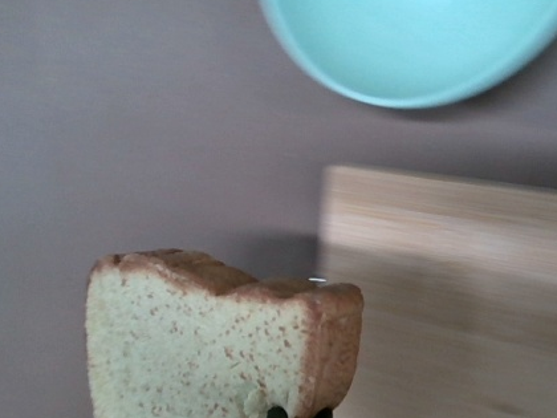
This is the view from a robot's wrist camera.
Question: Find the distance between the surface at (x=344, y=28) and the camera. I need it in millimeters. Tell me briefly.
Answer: About 239 mm from the camera.

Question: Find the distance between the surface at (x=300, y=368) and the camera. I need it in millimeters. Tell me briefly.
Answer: About 145 mm from the camera.

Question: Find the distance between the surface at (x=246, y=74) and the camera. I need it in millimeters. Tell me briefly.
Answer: About 305 mm from the camera.

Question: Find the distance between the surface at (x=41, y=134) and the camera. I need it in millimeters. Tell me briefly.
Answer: About 418 mm from the camera.

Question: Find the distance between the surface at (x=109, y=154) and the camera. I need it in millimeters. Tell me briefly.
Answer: About 379 mm from the camera.

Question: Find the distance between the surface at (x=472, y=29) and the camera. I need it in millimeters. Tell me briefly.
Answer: About 214 mm from the camera.

